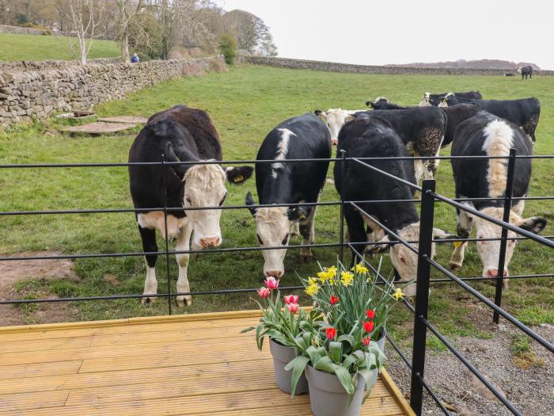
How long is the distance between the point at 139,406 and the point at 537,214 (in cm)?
731

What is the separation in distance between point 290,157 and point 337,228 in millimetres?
2078

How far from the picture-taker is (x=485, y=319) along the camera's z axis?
14.9ft

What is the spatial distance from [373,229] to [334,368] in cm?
341

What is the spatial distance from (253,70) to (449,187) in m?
27.9

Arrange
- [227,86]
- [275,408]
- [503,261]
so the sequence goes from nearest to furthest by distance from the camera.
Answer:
[275,408] < [503,261] < [227,86]

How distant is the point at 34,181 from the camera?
884cm

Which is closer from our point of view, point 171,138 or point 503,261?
point 503,261

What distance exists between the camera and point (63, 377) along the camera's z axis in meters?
2.67

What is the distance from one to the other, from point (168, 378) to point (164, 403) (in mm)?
232

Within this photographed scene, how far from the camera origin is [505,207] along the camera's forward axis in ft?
13.9

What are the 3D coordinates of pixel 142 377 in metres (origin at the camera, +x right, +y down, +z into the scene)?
(-0.77, 0.96, 2.67)

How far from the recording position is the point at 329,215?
792 cm

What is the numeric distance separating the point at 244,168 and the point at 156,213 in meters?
1.05

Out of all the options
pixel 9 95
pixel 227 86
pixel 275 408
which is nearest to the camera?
pixel 275 408

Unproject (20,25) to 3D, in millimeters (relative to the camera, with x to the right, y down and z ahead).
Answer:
(-25703, -18274, 47188)

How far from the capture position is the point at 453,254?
19.5 ft

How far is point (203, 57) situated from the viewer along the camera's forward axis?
113 ft

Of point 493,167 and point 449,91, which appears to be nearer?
point 493,167

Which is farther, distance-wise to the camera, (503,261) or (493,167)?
(493,167)

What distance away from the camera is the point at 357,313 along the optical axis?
242 centimetres

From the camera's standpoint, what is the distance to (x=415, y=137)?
1044 cm

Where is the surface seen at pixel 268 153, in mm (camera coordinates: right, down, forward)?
(-102, -669, 5758)
